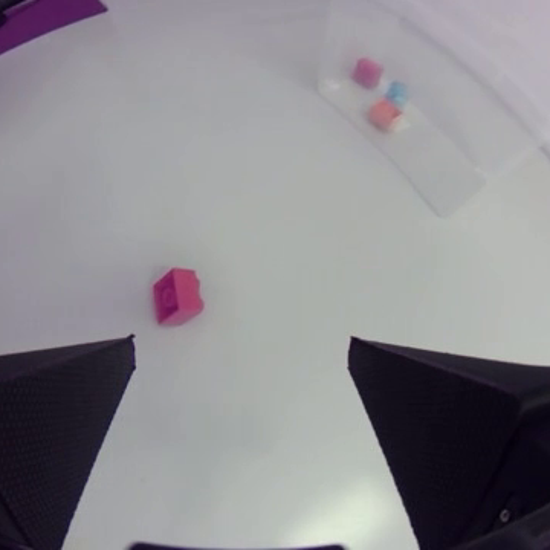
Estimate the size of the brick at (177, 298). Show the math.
Real size ≈ 3.7 cm
Endpoints: (171, 270), (182, 322)
Apparent size = √((182 − 171)² + (322 − 270)²) = 53 px
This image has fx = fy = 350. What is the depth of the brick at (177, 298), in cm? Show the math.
Distance = focal length × real size ÷ apparent size = 350 × 3.7 ÷ 53 = 24.4 cm
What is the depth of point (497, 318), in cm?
28.5
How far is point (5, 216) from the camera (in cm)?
27.5
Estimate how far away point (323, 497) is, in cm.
20.5
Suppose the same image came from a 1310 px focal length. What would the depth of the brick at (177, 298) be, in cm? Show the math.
Distance = focal length × real size ÷ apparent size = 1310 × 3.7 ÷ 53 = 91.5 cm
